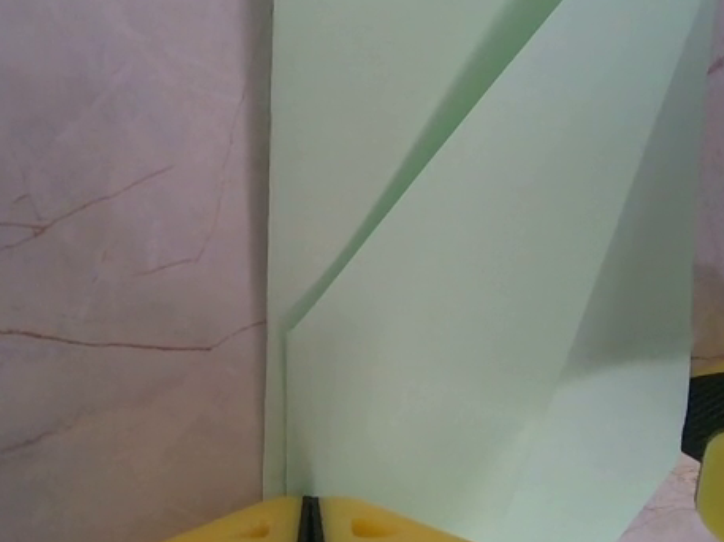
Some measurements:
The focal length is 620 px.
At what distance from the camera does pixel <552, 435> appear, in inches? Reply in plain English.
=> Relative to the camera, pixel <552, 435> sits at a depth of 4.7 in.
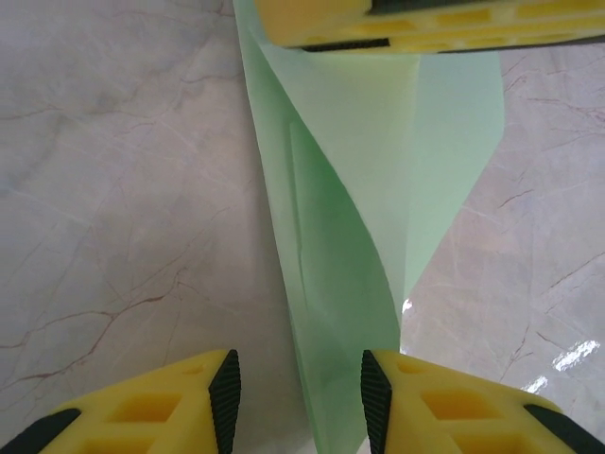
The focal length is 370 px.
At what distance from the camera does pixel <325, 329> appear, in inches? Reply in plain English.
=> Relative to the camera, pixel <325, 329> sits at a depth of 4.2 in.
